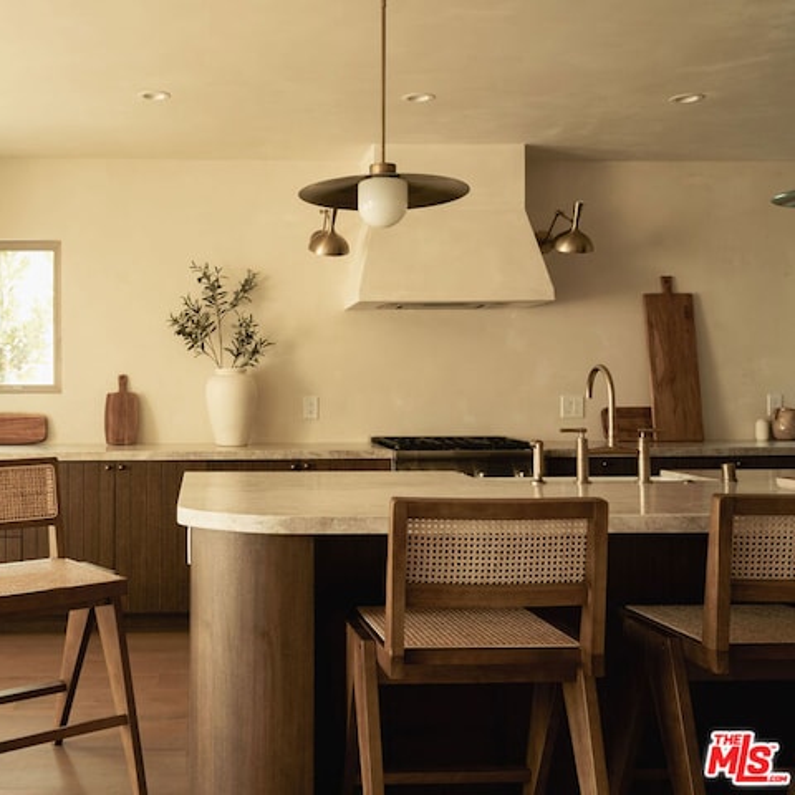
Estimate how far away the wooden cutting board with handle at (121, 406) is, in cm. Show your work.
Edges: (122, 373), (121, 447)
Actual span ≈ 39.7 cm
Apparent span = √((122 - 121)² + (447 - 373)²) = 74 px
Focal length ≈ 970 px
Distance = focal length · actual span / apparent span = 970 · 39.7 / 74 = 520.4 cm
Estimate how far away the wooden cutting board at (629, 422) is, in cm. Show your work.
Edges: (600, 424), (653, 424)
Actual span ≈ 28.8 cm
Apparent span = 653 - 600 = 53 px
Distance = focal length · actual span / apparent span = 970 · 28.8 / 53 = 527.1 cm
